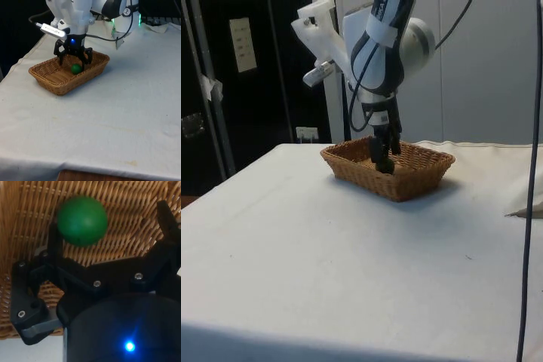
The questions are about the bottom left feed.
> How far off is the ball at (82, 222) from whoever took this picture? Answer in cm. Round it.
23
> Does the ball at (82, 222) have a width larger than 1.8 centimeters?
Yes
